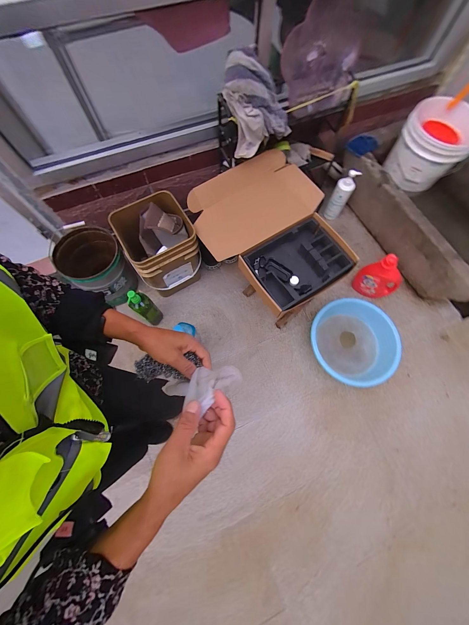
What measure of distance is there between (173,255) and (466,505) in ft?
4.93

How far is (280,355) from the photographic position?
43.75 inches

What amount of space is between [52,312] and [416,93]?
1.65 m

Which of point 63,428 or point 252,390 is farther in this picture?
point 252,390

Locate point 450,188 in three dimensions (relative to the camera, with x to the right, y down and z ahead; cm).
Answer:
(112.1, -64.5, 123.8)

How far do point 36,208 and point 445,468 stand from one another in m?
1.93

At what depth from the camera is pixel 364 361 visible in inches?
41.41

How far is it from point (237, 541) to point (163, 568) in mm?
272

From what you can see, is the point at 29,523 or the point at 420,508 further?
the point at 420,508

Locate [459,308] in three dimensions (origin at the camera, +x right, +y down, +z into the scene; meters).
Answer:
(1.129, -0.018, 1.197)

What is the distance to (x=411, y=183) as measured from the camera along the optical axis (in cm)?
112.9

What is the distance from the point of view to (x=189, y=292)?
47.47 inches

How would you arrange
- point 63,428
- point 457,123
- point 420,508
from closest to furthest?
point 63,428, point 420,508, point 457,123

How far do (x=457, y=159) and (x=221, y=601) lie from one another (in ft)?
6.31

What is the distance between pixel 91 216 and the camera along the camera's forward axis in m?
1.03

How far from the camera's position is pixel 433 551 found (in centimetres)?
88.4

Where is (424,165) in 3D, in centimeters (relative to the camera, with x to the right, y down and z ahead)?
(85.2, -65.9, 106.6)

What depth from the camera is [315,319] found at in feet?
3.50

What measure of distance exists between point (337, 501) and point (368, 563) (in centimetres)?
20.1

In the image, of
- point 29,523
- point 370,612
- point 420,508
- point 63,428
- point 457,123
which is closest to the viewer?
point 29,523

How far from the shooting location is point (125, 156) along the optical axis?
87.3 centimetres

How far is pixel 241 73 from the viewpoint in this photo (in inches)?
29.24
